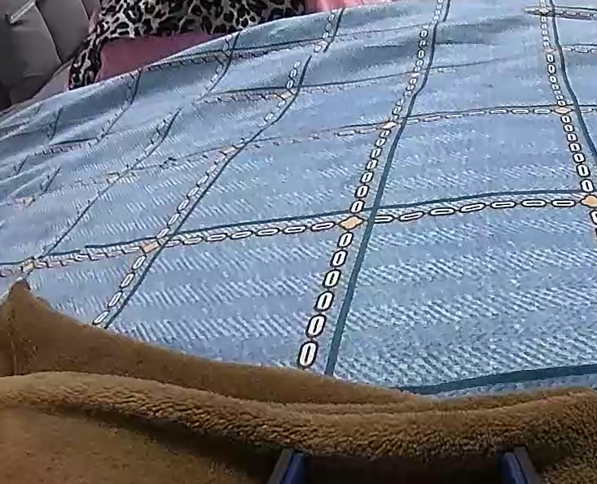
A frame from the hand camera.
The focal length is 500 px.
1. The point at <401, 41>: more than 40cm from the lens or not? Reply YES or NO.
YES
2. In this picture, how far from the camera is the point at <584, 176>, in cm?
It's roughly 25.6cm from the lens.
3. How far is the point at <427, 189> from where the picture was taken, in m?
I'd say 0.284m.
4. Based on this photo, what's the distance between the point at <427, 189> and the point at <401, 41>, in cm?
Looks like 30.6cm.
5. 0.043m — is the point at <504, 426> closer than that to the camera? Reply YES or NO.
NO
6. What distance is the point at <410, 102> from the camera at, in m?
Maybe 0.401m.
